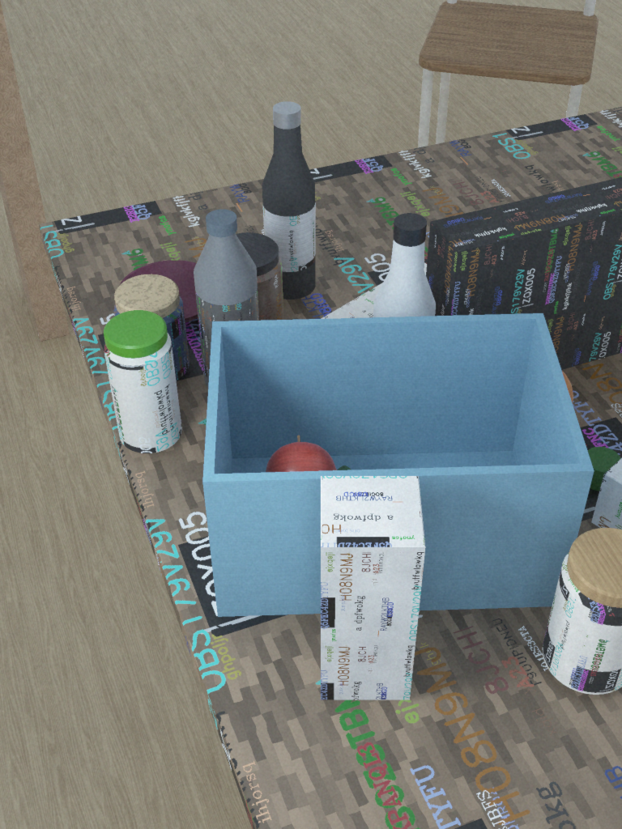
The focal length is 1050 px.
Input: Okay, how far behind the box located at <369, 585> does the bottle located at <291, 203> sit, in centimetres?
Output: 41.5
Input: Compute the depth of the jar located at <142, 380> in camera coordinates. In centimetres, please.
Output: 99.0
Input: The point at <443, 563> — depth, in centimetres?
Output: 87.4
Input: Estimate depth: the point at <206, 326>. In centimetres, please.
Output: 107.2
Input: Tell me how far it is between the bottle located at <291, 203> and the box located at <369, 585>. In centimetres, please.
Output: 55.1
Input: Estimate how far from the lens the point at <48, 217> is. In centimetres, please.
Output: 300.2
Input: Between the jar located at <142, 380> and the point at <538, 291>, what's the distance, in centimetres?
Output: 40.7
Input: Does the point at <274, 388> lie beyond 46 cm of the camera?
Output: yes
